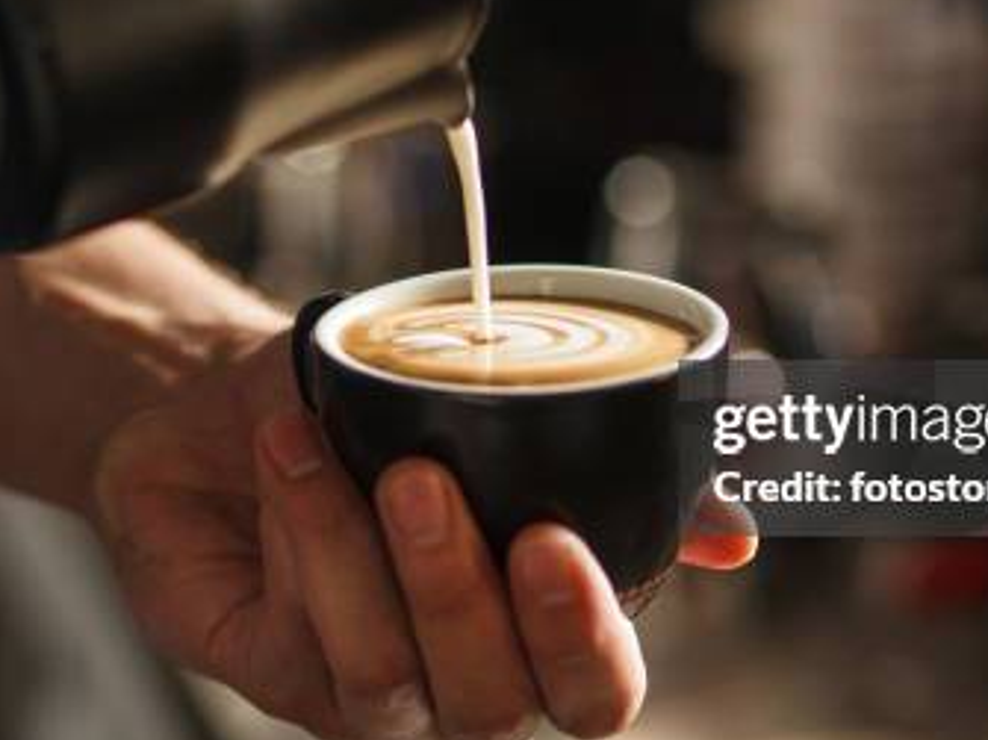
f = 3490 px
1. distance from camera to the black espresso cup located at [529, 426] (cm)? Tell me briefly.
Looks like 68.8 centimeters.
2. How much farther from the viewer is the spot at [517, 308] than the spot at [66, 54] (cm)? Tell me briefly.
Roughly 13.7 centimeters farther from the camera.
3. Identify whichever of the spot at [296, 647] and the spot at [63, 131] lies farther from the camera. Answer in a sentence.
The spot at [296, 647] is more distant.
